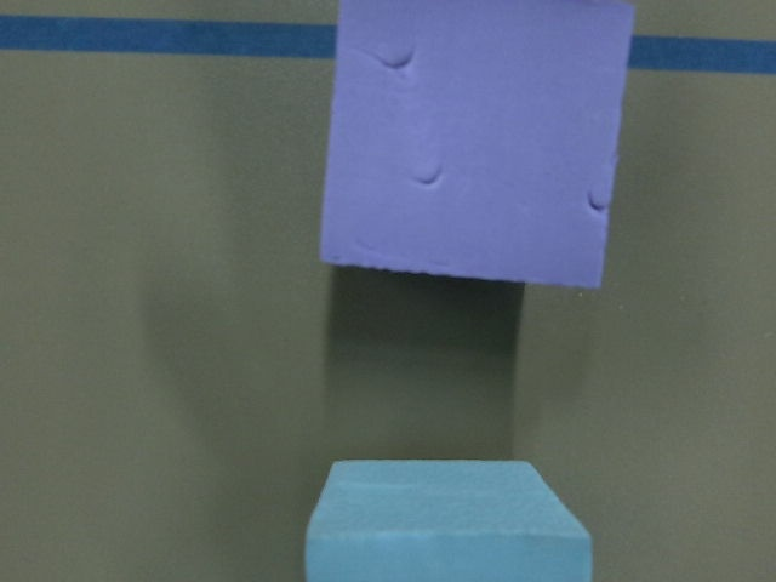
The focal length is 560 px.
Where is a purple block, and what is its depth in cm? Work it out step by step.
Location: (475, 115)
Opposite edges: (332, 121), (616, 145)
Size in pixels = sqrt((616 - 332)^2 + (145 - 121)^2) = 285 px
Real size ≈ 5.9 cm
Distance = focal length * real size / size in pixels = 560 * 5.9 / 285 = 11.6 cm
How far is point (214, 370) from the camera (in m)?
0.180
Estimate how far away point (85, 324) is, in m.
0.178
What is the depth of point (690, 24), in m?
0.173
